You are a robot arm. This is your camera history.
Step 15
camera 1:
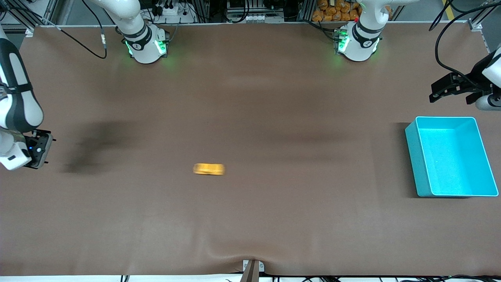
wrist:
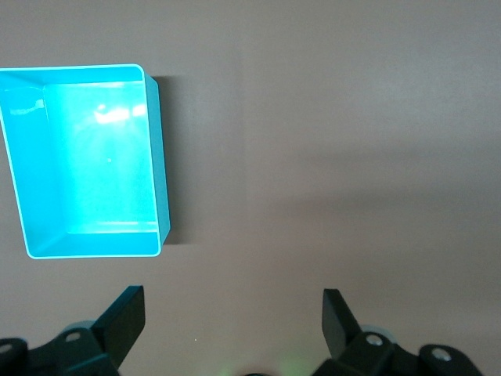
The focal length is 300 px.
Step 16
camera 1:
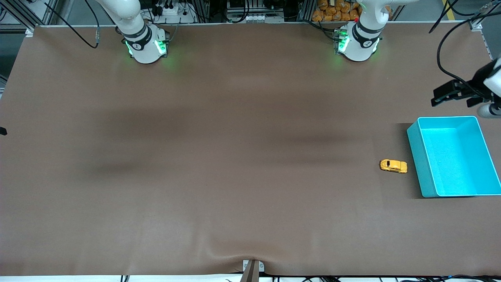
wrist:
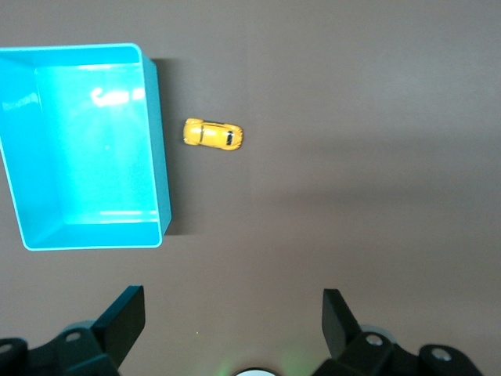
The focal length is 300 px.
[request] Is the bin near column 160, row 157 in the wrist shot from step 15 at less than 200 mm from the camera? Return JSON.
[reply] {"result": false}
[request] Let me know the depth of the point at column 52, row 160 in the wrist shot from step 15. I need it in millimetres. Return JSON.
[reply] {"result_mm": 594}
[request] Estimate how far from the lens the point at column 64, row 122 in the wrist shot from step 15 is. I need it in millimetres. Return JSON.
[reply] {"result_mm": 582}
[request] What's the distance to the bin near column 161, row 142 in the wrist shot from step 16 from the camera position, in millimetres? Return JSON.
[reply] {"result_mm": 550}
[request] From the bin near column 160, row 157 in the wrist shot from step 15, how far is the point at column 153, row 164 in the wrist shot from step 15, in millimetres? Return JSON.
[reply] {"result_mm": 55}
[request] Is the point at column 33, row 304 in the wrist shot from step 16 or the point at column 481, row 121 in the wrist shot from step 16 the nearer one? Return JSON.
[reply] {"result": "point at column 481, row 121 in the wrist shot from step 16"}
